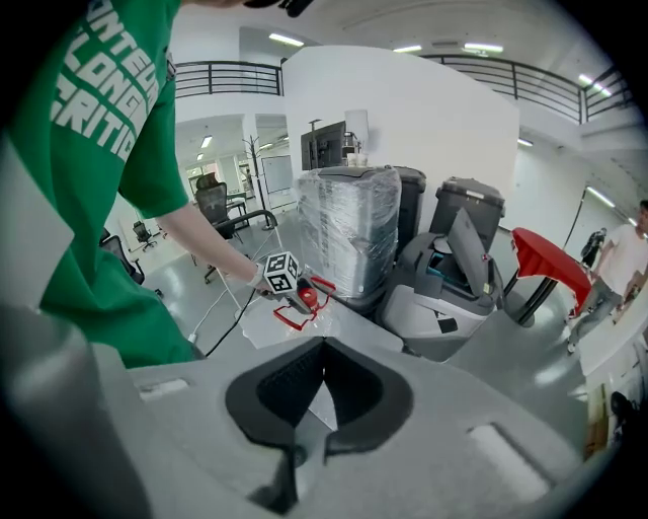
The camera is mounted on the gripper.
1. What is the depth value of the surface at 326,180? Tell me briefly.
It's 31.4 inches away.
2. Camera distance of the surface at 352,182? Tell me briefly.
28.4 inches from the camera.
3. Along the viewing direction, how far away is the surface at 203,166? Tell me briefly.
186.8 inches from the camera.
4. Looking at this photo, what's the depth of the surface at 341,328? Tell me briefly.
It's about 37.8 inches away.
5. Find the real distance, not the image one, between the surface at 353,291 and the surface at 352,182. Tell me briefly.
Somewhere around 27.1 inches.
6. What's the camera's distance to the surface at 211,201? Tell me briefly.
Close to 59.6 inches.
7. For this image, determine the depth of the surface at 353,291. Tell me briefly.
Roughly 41.4 inches.
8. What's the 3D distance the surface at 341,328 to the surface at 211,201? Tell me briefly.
Just about 77.8 inches.
